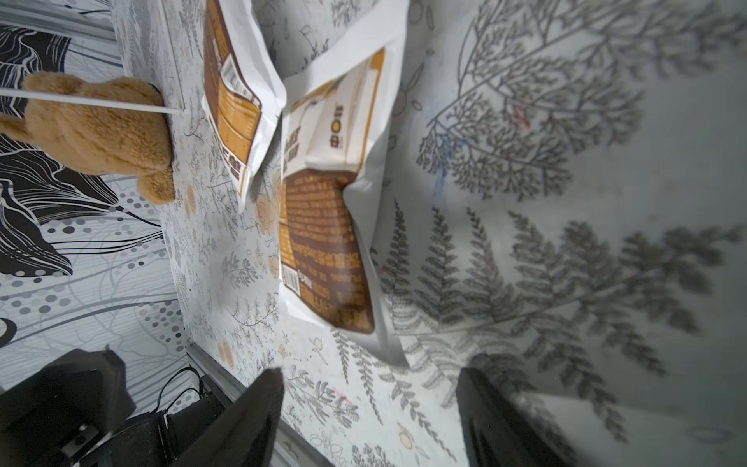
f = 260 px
After a 0.1 m push forward along its pointing axis, is the end effector still shy of the brown teddy bear at (99, 140)?
A) Yes
B) No
-> A
Should the TCP slide left or right to align with the brown teddy bear at (99, 140)?
A) right
B) left
-> B
